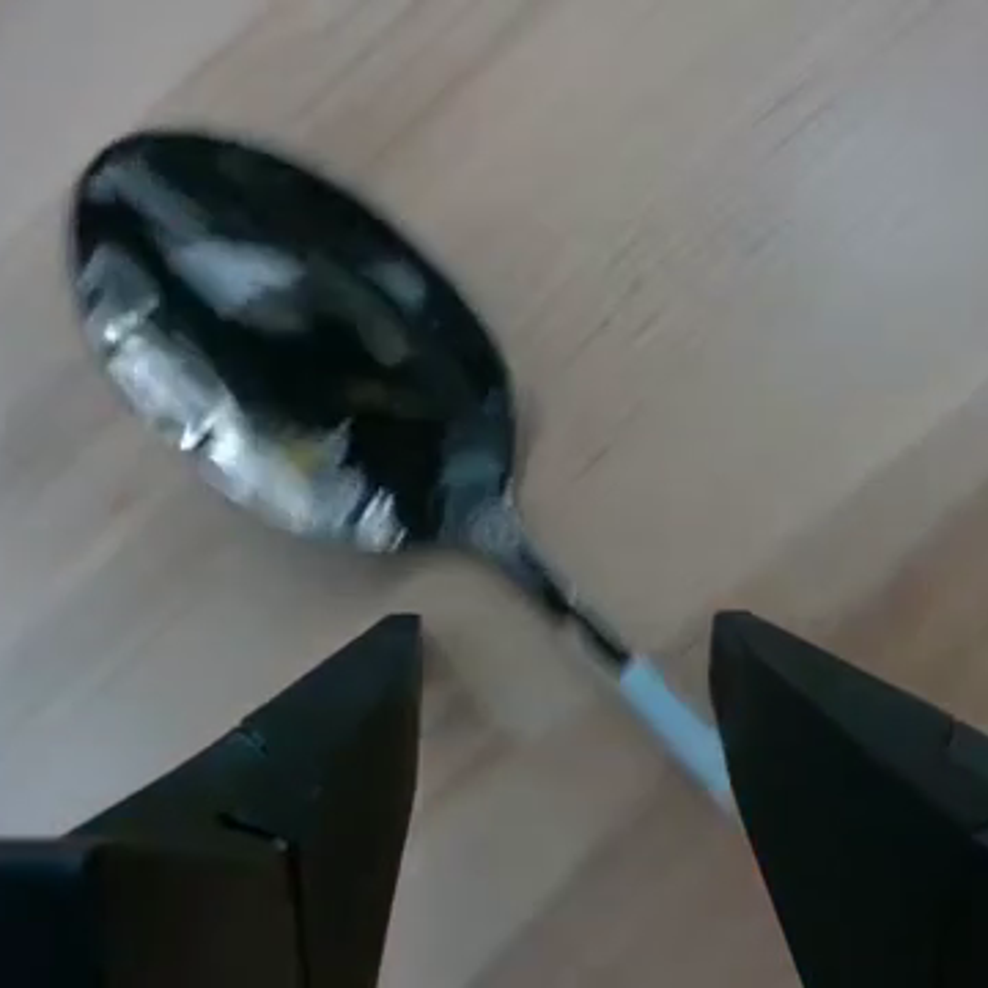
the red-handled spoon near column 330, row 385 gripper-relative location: 28 millimetres left; 34 millimetres up; 2 millimetres back
